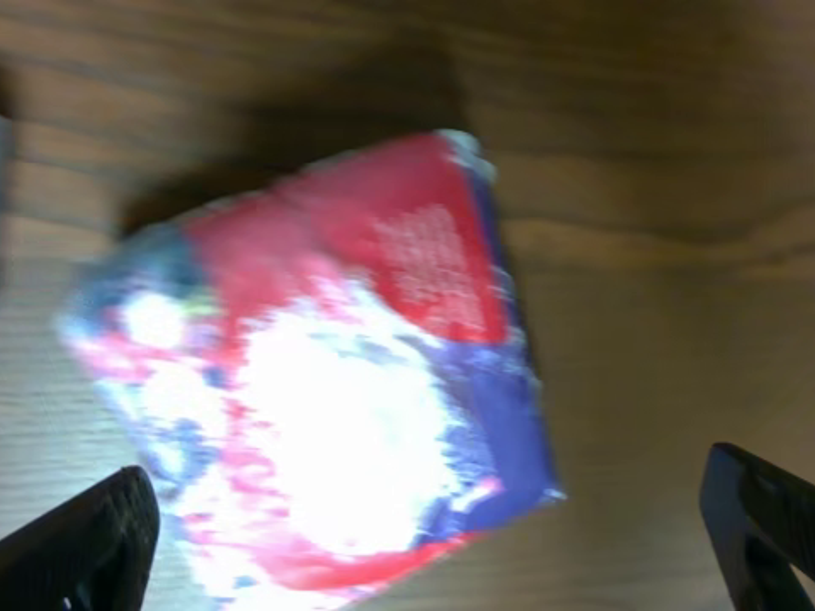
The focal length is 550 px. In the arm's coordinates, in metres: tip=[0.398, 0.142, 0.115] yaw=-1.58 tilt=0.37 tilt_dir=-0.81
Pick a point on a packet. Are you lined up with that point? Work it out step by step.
Packet: pixel (292, 333)
Going straight down, the gripper lands at: (356, 391)
Error right in the image ≈ -0.017 m
Error up in the image ≈ 0.018 m
Image right, in the arm's axes = (cos(yaw), sin(yaw)) = (cos(-1.58), sin(-1.58)) = (-0.009, -1.000)
Image up, in the arm's axes = (-sin(yaw), cos(yaw)) = (1.000, -0.009)
Move = error right * image right + error up * image up = -0.017 * (-0.009, -1.000) + 0.018 * (1.000, -0.009) = (0.018, 0.017) m
Goal = tip + move = (0.398, 0.142) + (0.018, 0.017) = (0.416, 0.159) m
Length of the move = sqrt(0.018^2 + 0.017^2) = 0.025 m
Lined up (within 0.02 m)? 0.025 >= 0.02, so no
